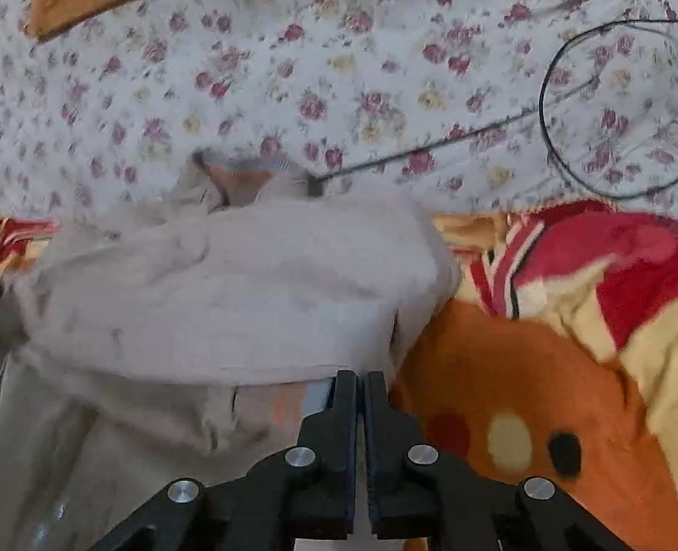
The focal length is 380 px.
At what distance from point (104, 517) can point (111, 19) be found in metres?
0.56

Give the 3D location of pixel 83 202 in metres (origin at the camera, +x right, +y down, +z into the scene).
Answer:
(-0.358, -0.104, 0.435)

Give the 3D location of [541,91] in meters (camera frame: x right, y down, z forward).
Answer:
(0.200, -0.185, 0.307)

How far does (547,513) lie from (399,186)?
344 millimetres

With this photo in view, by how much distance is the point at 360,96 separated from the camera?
0.35 meters

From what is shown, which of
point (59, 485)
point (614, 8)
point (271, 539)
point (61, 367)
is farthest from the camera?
point (614, 8)

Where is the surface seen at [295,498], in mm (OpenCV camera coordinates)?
(-9, 45, 67)

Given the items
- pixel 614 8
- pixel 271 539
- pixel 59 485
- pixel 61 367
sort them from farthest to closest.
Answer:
pixel 614 8
pixel 61 367
pixel 59 485
pixel 271 539

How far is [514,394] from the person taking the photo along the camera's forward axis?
21.7cm

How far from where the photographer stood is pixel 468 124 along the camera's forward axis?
0.33m

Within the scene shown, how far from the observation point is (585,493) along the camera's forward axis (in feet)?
0.52

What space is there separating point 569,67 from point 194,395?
1.454 feet

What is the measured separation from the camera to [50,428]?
19.1 cm

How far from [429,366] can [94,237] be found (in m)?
0.39

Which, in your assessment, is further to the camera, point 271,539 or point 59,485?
point 59,485

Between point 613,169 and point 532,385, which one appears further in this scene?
point 613,169

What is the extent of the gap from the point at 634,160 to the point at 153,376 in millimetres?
475

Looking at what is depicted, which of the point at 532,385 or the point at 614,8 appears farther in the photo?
the point at 614,8

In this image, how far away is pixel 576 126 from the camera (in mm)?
309

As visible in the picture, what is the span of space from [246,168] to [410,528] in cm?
36.2

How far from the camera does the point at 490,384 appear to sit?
0.23 meters

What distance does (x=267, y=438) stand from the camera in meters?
0.19

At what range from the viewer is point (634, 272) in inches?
8.47
